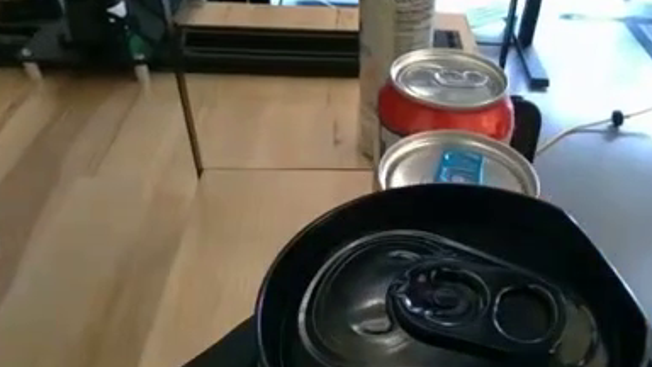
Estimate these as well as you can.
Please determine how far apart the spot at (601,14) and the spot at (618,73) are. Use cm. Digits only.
70.2

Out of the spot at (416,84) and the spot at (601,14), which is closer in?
spot at (416,84)

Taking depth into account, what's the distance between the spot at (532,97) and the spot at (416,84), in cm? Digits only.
220.7

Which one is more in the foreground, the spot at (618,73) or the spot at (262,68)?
spot at (262,68)

